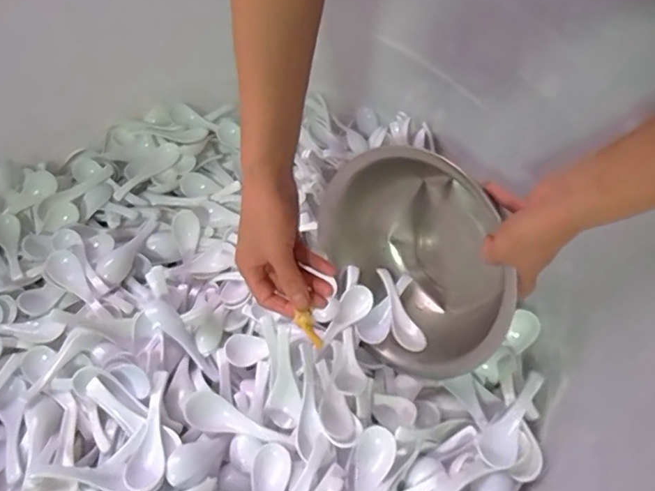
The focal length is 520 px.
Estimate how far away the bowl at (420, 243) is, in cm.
60.5
